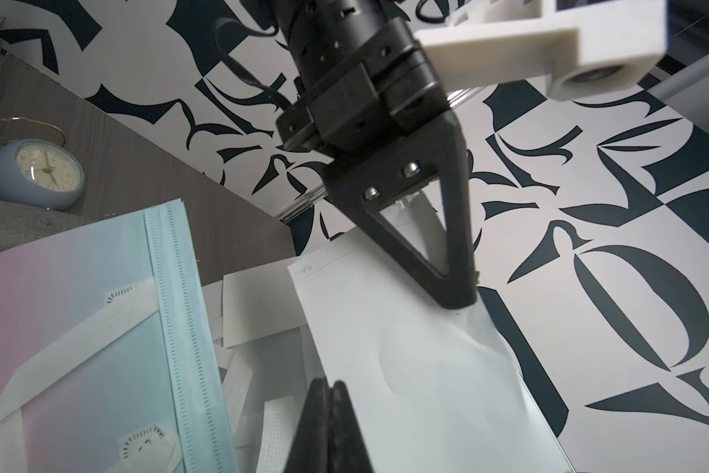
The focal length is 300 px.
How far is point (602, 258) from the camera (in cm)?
58.9
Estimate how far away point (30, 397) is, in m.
0.20
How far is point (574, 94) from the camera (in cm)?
12.7
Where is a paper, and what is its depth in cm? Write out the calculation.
Pixel: (262, 311)
Opposite edges: (251, 268), (268, 335)
Size in the image = √((268 − 251)² + (335 − 268)²) = 69 px
Physical size ≈ 8.4 cm
Depth = focal length × physical size / size in the image = 300 × 8.4 / 69 = 36.5 cm
